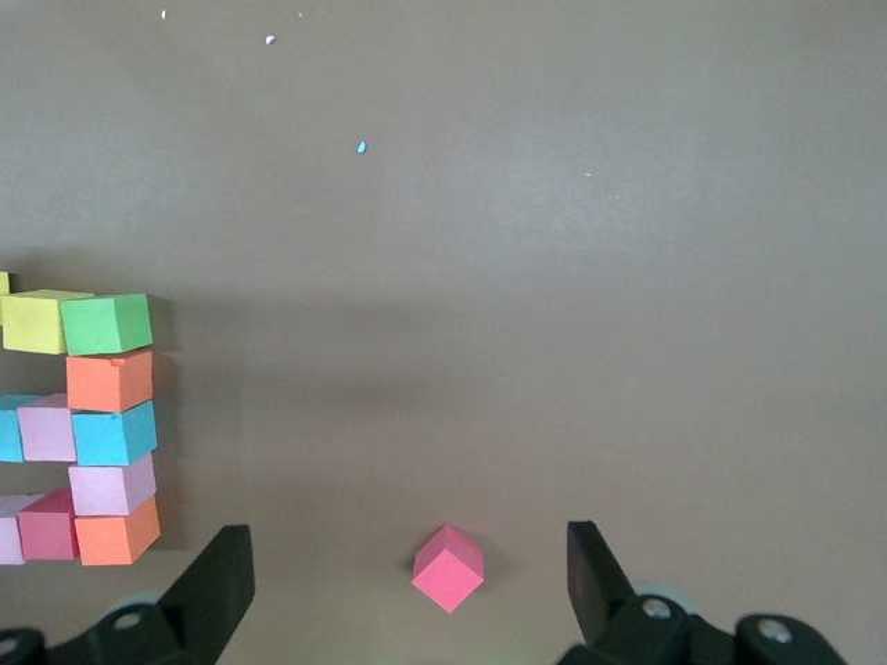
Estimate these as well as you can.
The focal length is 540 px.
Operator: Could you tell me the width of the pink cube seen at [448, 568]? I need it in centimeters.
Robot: 8.1 centimeters
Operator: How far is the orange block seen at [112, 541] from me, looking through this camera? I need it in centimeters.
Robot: 61.2 centimeters
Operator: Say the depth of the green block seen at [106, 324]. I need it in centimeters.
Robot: 56.7 centimeters
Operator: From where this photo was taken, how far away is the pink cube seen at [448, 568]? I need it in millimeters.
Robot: 607 millimeters
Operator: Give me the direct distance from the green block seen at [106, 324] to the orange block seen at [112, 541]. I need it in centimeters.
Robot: 25.4 centimeters
